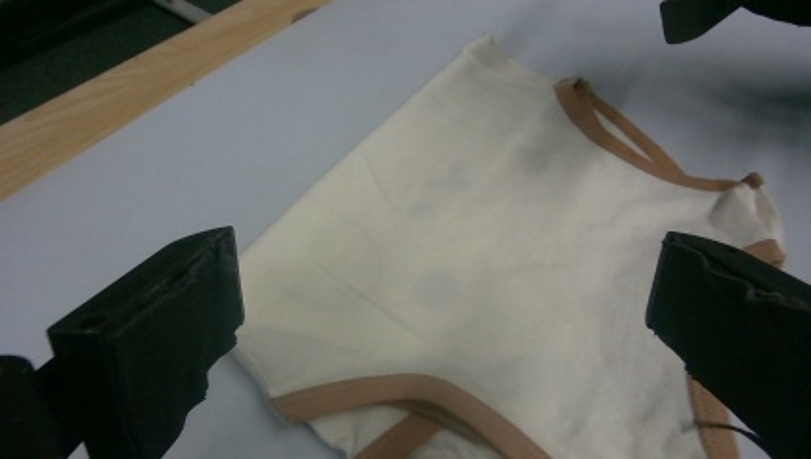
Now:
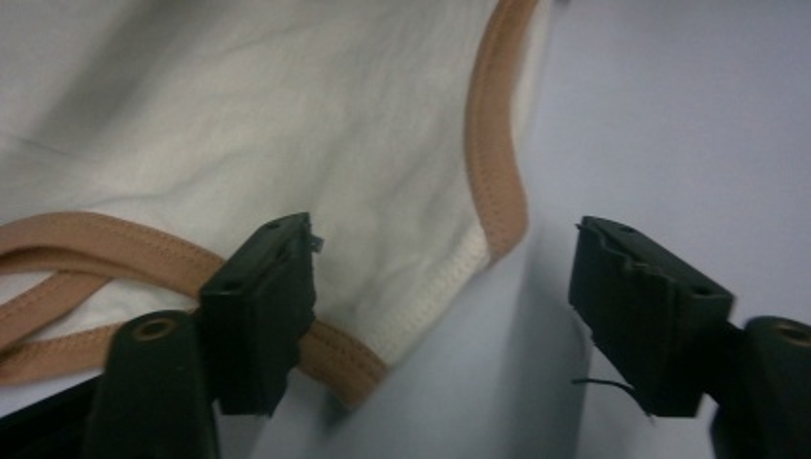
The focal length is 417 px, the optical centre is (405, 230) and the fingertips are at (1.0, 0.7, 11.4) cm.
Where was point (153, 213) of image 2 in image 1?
[472, 385]
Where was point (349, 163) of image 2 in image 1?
[605, 386]
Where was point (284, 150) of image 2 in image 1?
[561, 362]
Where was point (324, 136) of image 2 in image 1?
[587, 359]
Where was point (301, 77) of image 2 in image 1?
[566, 309]
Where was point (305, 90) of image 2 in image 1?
[570, 320]
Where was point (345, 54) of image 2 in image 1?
[596, 299]
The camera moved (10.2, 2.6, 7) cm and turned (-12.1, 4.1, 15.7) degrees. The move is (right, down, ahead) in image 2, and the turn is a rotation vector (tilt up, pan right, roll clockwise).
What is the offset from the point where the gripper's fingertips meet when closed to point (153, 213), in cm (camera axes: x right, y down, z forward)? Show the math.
In image 1: (472, 385)
Lens distortion: small
Without the rotation = (472, 385) rotated by (12.1, -4.1, -15.7) degrees = (465, 272)
Disparity in x = 465 - 153 = 312 px
Pixels from centre = 465 - 405 = 60 px
Depth = (focal length × move right - pixels from centre × move ahead) / disparity = (417 × 10.2 - 60 × 7) / 312 = (4253.4 - 420) / 312 = 3833.4 / 312 = 12.3 cm
Right of the camera = (x - centre x) × depth / focal length = (153 - 405) × 12.3 / 417 = -7.4 cm
Down from the camera = (y - centre y) × depth / focal length = (213 - 230) × 12.3 / 417 = -0.5 cm
From the fingertips = (right, down, depth) - fingertips = (-7.4, -0.5, 12.3) - (1.0, 0.7, 11.4) = (-8.4, -1.2, 0.9) cm
Between the fingers? no
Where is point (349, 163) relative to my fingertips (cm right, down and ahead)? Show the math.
In image 1: (605, 386)
Lens distortion: small
Without the rotation = (605, 386) rotated by (12.1, -4.1, -15.7) degrees = (583, 239)
Disparity in x = 583 - 349 = 234 px
Pixels from centre = 583 - 405 = 178 px
Depth = (focal length × move right - pixels from centre × move ahead) / disparity = (417 × 10.2 - 178 × 7) / 234 = (4253.4 - 1246) / 234 = 3007.4 / 234 = 12.9 cm
Right of the camera = (x - centre x) × depth / focal length = (349 - 405) × 12.9 / 417 = -1.7 cm
Down from the camera = (y - centre y) × depth / focal length = (163 - 230) × 12.9 / 417 = -2.1 cm
From the fingertips = (right, down, depth) - fingertips = (-1.7, -2.1, 12.9) - (1.0, 0.7, 11.4) = (-2.7, -2.8, 1.5) cm
Between the fingers? no
